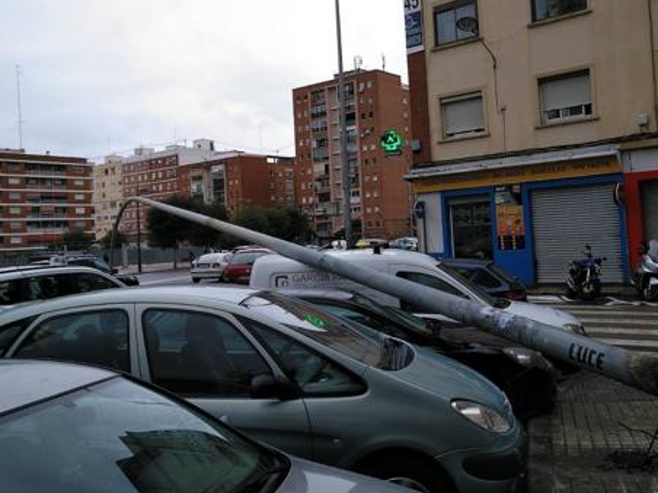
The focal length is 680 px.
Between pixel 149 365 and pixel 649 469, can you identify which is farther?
pixel 649 469

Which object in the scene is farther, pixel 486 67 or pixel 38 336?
pixel 486 67

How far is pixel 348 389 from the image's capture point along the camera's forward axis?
3.71 metres

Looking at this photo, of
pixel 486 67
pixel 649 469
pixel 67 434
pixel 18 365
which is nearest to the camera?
pixel 67 434

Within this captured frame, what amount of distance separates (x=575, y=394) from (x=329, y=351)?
4.30m

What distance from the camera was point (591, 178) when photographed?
1889 centimetres

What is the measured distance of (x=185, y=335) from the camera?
3.95 m

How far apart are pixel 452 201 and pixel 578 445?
55.5ft

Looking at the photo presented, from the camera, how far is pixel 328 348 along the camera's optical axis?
3.86 metres

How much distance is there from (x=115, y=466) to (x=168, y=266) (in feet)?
213

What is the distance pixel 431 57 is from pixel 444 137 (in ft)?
8.74

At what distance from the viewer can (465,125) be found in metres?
21.8

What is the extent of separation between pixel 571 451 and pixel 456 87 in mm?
17920

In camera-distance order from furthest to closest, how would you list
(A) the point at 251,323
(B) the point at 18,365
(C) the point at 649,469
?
(C) the point at 649,469 > (A) the point at 251,323 > (B) the point at 18,365

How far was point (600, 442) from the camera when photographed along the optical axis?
5426 millimetres

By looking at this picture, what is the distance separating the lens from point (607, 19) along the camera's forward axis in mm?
18761

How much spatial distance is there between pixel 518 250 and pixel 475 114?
464 cm

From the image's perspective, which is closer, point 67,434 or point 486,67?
point 67,434

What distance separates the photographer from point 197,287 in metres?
4.41

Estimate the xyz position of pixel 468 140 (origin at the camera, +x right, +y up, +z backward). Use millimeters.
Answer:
(4398, 3361, -21538)

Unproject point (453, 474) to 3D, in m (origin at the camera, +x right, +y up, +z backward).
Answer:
(0.65, -1.19, -3.56)

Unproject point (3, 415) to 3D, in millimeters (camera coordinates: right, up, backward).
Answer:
(-1025, -532, -2168)

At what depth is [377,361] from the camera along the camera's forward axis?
13.3 ft
